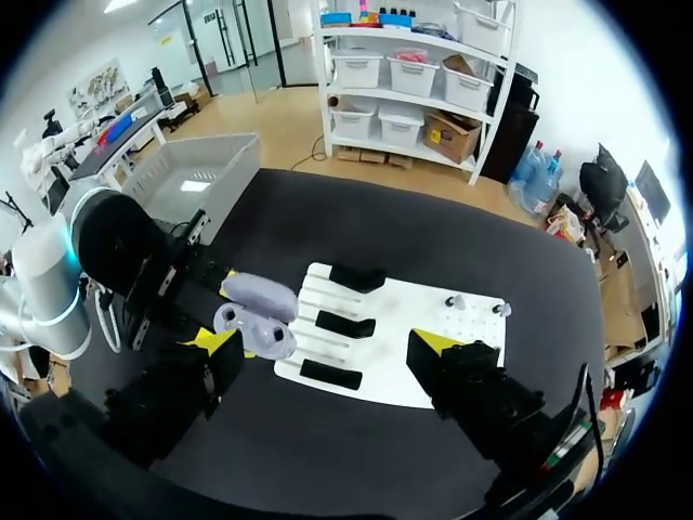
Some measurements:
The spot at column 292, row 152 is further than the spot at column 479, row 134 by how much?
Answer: 0.53 meters
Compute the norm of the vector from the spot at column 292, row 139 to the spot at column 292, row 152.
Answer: 0.23 meters
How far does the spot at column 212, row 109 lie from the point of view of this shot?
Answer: 2.70 meters
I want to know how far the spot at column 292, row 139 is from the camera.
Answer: 1.89 meters
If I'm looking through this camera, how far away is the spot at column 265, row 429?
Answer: 0.21 meters
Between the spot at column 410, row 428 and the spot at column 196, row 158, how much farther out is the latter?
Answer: 0.28 meters
